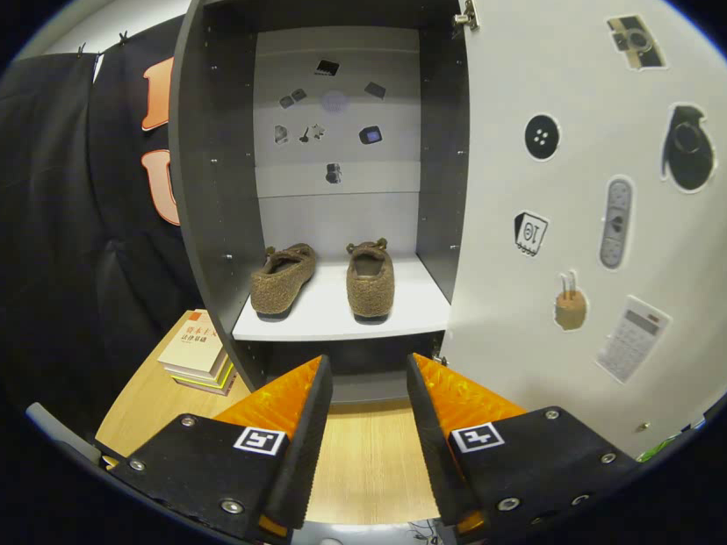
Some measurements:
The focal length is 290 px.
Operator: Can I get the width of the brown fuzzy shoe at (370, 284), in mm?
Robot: approx. 71 millimetres
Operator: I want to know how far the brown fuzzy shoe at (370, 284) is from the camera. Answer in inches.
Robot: approx. 16.5 inches
